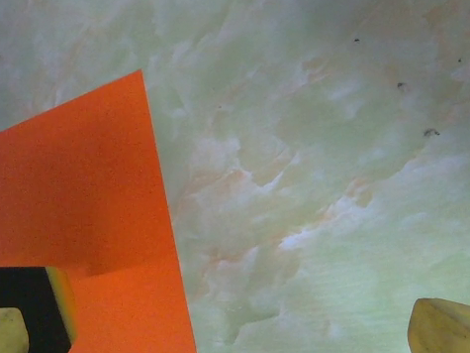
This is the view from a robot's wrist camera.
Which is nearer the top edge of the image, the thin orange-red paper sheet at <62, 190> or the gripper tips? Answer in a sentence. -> The thin orange-red paper sheet at <62, 190> is closer to the top edge than the gripper tips.
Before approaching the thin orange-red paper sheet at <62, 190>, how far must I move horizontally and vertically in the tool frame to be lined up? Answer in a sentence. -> To line the gripper up with the thin orange-red paper sheet at <62, 190> in its own frame, it should move 8.4 cm to the left and 2.8 cm down.
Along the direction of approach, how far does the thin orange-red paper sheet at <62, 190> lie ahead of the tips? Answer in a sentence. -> Ignoring sideways offset, the thin orange-red paper sheet at <62, 190> is ahead of the fingertips along the approach axis by 12.2 cm.
